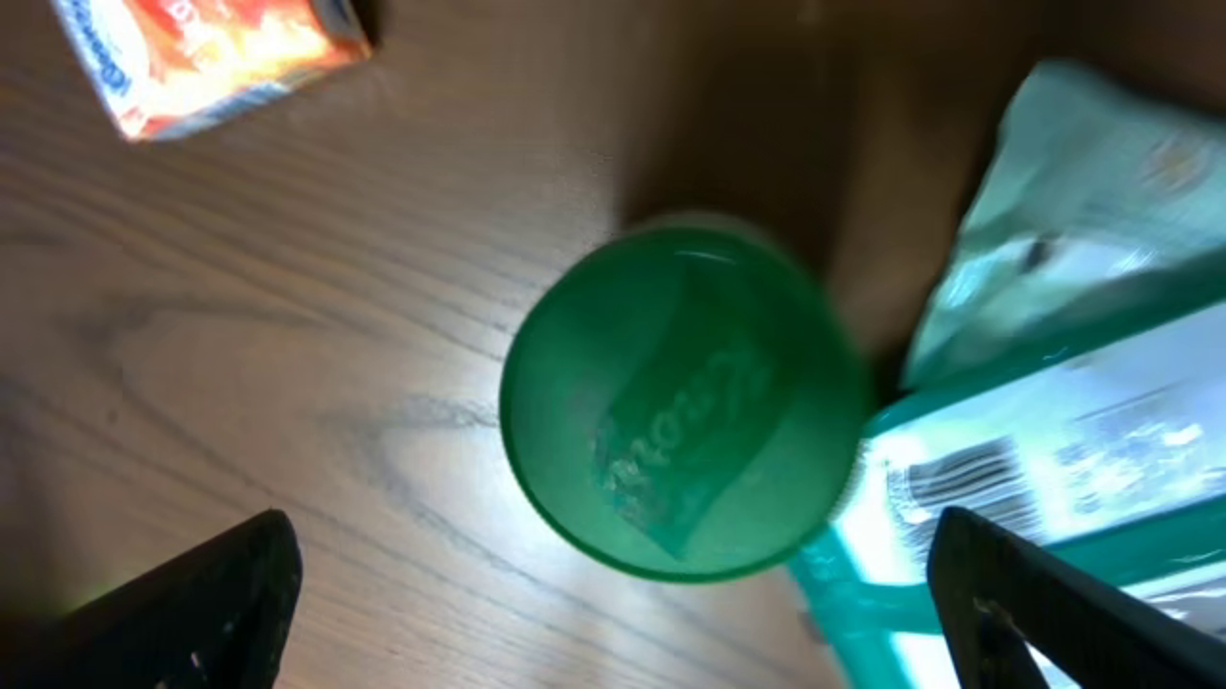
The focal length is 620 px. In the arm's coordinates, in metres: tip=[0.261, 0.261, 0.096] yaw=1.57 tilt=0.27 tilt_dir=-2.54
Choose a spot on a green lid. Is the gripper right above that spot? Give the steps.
Green lid: at (686, 410)
Spot straight below the gripper: (624, 506)
Offset right in the picture ≈ 0.011 m
Offset up in the picture ≈ 0.019 m
Picture right, in the arm's axes = (cos(yaw), sin(yaw)) = (cos(1.57), sin(1.57)) = (0.001, 1.000)
Picture up, in the arm's axes = (-sin(yaw), cos(yaw)) = (-1.000, 0.001)
Move = offset right * picture right + offset up * picture up = 0.011 * (0.001, 1.000) + 0.019 * (-1.000, 0.001) = (-0.019, 0.011) m
Target = tip + move = (0.261, 0.261) + (-0.019, 0.011) = (0.242, 0.272) m
Distance to move = sqrt((-0.019)^2 + 0.011^2) = 0.022 m
Lined up (within 0.02 m)? 0.022 >= 0.02, so no
